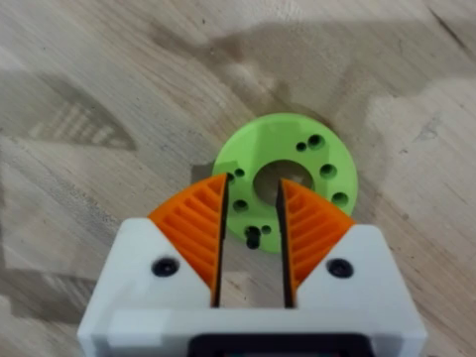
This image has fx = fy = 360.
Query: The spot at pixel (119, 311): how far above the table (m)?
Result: It's 0.157 m up.
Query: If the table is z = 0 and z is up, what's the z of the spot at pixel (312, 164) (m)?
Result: It's 0.018 m up.
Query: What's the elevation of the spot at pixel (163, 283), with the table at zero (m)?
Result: It's 0.148 m up.
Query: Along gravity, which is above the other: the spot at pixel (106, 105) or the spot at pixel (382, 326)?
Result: It's the spot at pixel (382, 326).
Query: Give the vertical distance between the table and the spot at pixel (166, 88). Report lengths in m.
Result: It's 0.000 m up.
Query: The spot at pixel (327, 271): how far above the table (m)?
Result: It's 0.138 m up.
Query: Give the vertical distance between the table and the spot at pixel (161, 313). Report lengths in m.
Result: It's 0.158 m up.
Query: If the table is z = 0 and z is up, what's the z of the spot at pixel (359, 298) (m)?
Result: It's 0.148 m up.
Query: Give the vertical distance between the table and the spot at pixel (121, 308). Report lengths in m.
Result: It's 0.156 m up.
